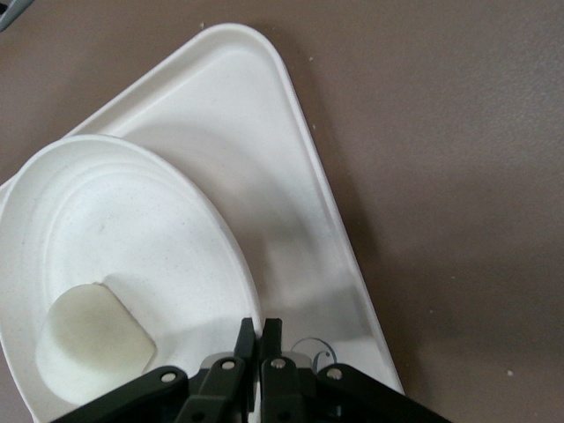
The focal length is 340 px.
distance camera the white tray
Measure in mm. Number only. 175
